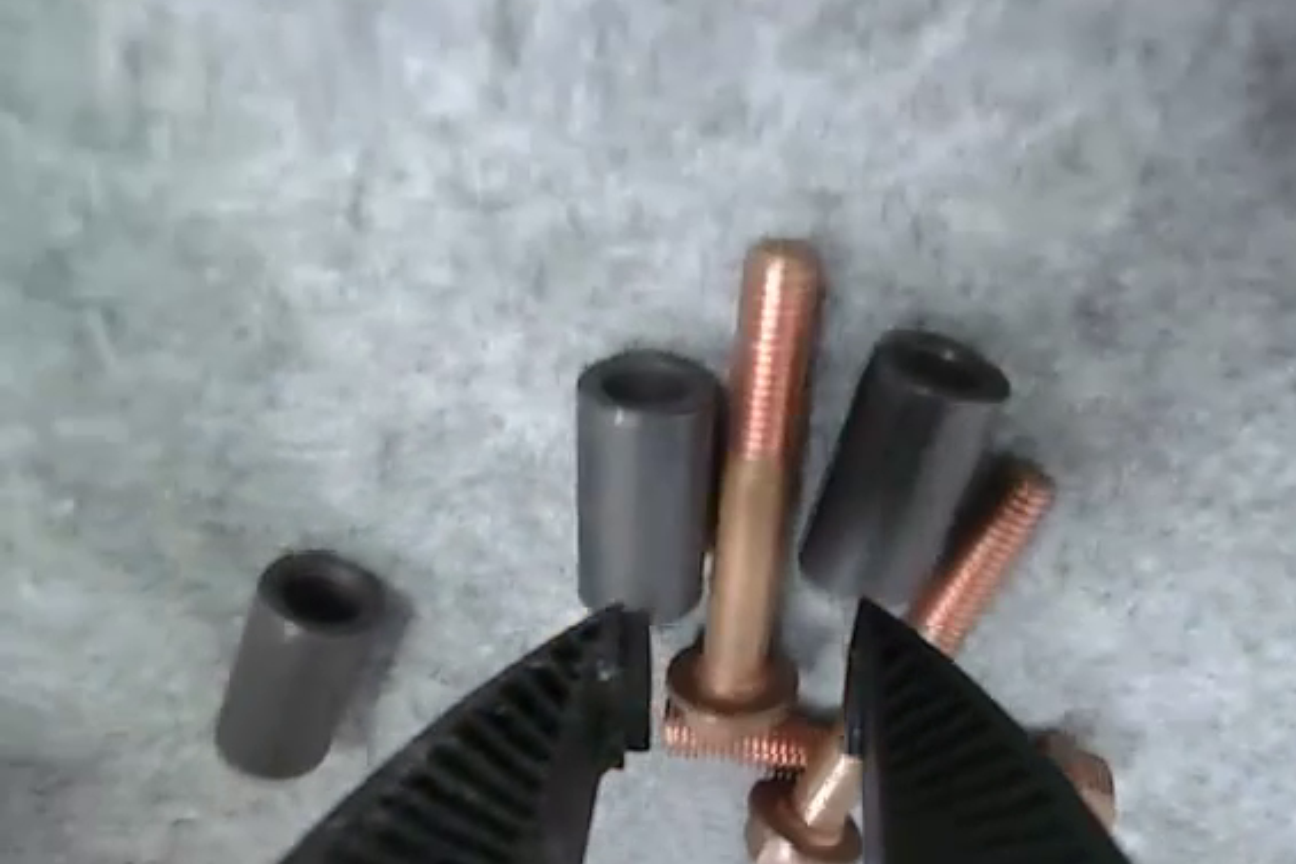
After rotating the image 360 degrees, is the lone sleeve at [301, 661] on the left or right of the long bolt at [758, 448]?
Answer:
Left.
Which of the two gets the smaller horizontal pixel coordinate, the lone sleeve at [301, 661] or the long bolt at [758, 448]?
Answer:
The lone sleeve.
